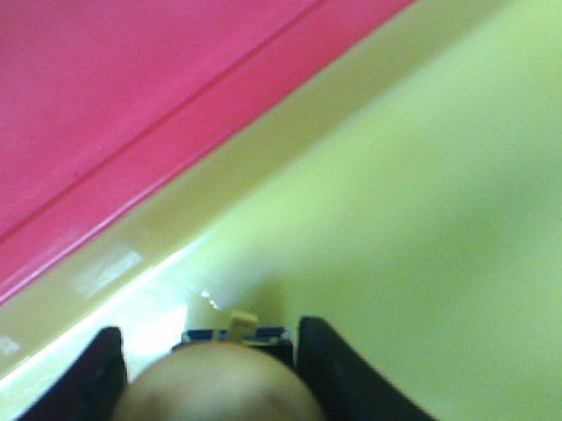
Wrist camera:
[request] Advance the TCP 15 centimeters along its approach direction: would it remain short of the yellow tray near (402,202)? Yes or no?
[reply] No.
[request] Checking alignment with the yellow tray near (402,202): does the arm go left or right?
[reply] Right.
